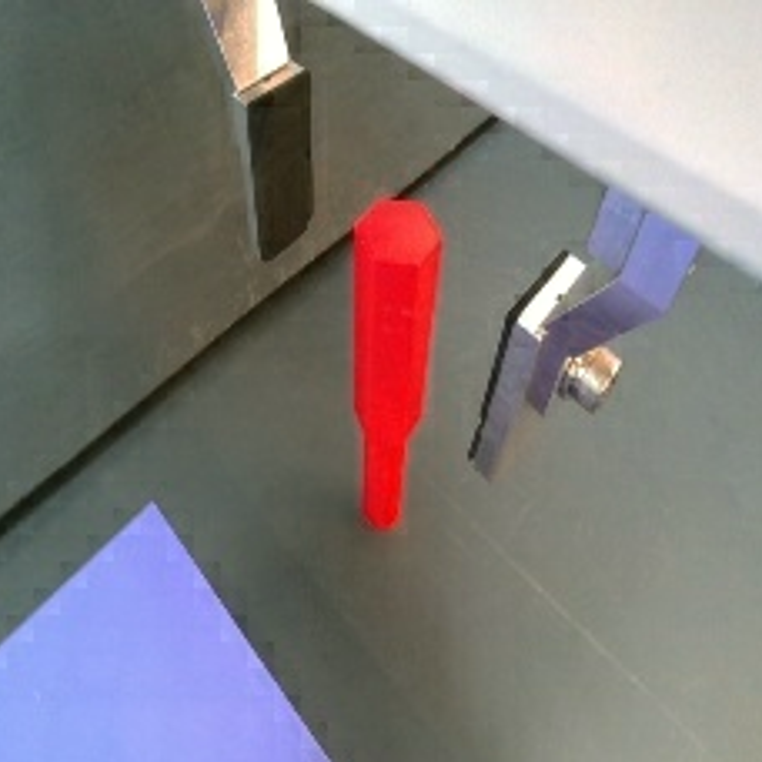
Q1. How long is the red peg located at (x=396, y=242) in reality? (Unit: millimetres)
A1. I'd put the red peg located at (x=396, y=242) at 100 millimetres.

